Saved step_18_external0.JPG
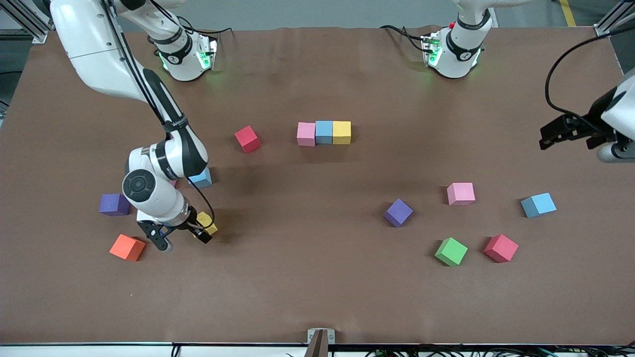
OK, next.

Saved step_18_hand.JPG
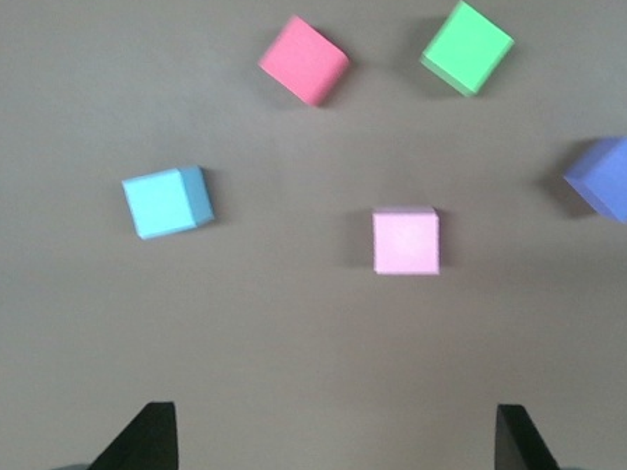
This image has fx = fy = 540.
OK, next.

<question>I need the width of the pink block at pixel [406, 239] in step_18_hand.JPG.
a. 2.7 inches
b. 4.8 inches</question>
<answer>a</answer>
